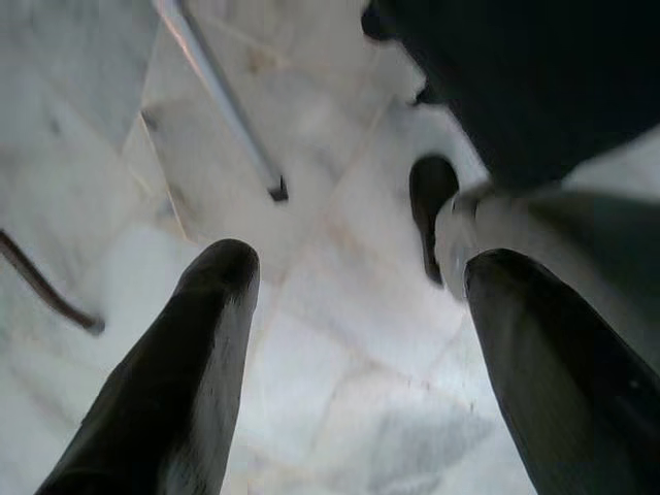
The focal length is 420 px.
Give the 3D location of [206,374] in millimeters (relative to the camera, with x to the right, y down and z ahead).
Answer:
(-18, 18, 60)

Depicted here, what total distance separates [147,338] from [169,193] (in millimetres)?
613

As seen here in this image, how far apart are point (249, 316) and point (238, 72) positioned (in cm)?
57.0

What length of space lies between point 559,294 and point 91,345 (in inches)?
30.48

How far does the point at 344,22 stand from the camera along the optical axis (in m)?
0.56

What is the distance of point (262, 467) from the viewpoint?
0.70 meters

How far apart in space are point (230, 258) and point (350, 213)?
52.4 centimetres

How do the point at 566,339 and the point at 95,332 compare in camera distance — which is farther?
the point at 95,332

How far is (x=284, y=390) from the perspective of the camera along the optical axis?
0.67m

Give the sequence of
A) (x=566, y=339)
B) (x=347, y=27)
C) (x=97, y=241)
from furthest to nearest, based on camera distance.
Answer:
(x=97, y=241) → (x=347, y=27) → (x=566, y=339)

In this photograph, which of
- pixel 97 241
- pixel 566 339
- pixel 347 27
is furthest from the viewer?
pixel 97 241

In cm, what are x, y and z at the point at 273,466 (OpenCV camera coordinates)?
(-9.9, 36.7, 69.7)

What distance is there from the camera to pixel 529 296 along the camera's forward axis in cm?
7.7

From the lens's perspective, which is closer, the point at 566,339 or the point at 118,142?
the point at 566,339

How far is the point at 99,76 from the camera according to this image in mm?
610

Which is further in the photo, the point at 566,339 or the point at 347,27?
the point at 347,27

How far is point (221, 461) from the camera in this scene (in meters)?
0.07

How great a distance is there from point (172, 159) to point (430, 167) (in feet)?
1.23

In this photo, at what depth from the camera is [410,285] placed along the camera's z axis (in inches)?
24.40

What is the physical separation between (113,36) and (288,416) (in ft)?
2.07

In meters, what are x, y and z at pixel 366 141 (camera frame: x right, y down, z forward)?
(0.047, -0.149, 0.589)

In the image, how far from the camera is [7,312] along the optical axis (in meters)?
0.69

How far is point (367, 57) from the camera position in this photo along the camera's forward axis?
1.864ft
